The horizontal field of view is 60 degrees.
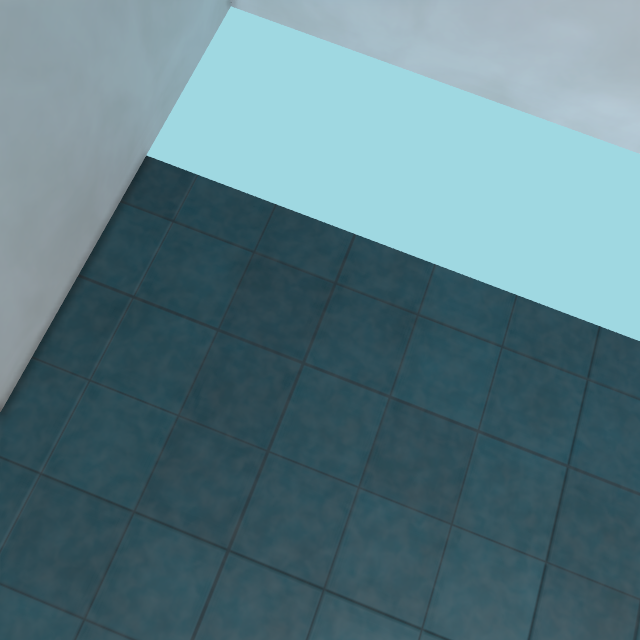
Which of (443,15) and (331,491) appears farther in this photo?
(443,15)

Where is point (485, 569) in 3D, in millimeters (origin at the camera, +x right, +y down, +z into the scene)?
(492, 742, 1641)

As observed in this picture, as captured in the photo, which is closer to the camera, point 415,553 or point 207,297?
point 415,553

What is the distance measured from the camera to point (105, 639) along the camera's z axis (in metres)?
1.518

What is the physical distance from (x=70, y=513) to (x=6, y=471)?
23.1 cm

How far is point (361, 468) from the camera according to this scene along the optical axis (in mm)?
1703

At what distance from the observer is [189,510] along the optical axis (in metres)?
1.632

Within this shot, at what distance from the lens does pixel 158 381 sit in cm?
173.9

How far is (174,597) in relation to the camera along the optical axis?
156.1 cm

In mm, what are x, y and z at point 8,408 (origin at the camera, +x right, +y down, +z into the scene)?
(-950, 270, 1683)

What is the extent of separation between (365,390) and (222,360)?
0.470 m

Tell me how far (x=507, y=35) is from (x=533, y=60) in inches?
5.28

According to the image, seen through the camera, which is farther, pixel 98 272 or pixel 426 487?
pixel 98 272

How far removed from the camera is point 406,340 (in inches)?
72.33

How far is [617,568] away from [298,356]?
3.818 ft

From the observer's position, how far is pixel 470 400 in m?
1.791

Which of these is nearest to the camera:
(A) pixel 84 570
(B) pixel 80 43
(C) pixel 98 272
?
(B) pixel 80 43

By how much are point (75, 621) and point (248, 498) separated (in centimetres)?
56.5

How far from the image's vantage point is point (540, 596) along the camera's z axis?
1.629m

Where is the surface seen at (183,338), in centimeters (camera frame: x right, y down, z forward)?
(-44.2, 6.0, 178.6)

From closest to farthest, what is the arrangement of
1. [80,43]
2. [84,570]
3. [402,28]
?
1. [80,43]
2. [84,570]
3. [402,28]

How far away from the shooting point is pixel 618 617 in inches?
64.05

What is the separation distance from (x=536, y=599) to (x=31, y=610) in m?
1.439
